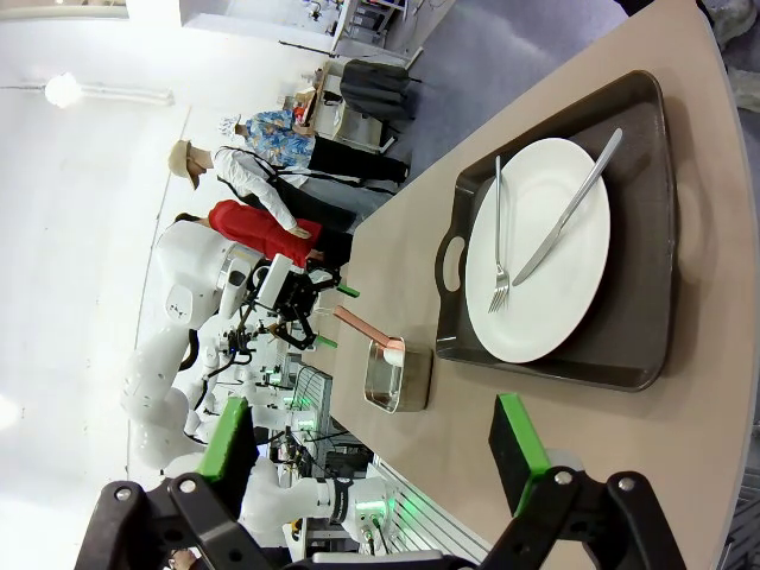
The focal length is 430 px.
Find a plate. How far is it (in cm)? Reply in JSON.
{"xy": [544, 175], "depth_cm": 46.2}
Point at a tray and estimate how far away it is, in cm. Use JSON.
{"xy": [615, 349], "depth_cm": 34.9}
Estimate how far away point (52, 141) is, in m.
3.375
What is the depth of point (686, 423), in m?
0.261
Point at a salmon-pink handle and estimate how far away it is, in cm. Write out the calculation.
Position in the image: (341, 314)
Opposite edges: (334, 309), (387, 343)
Apparent size = √((387 - 334)² + (343 - 309)²) = 63 px
True size ≈ 10.6 cm
Depth = focal length × true size / apparent size = 430 × 10.6 / 63 = 72.3 cm
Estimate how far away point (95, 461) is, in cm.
362.8
